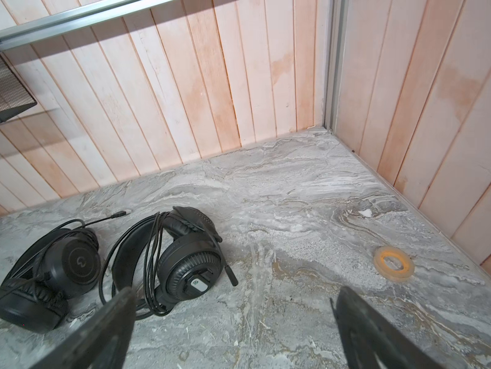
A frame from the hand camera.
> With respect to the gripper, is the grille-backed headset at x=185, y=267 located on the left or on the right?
Left
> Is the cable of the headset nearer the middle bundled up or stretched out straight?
Bundled up
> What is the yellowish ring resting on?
The yellowish ring is resting on the grey marble-patterned surface.
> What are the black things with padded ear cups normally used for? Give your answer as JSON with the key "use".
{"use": "listening to audio and talking through a microphone"}
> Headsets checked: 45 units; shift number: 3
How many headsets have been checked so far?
45 units
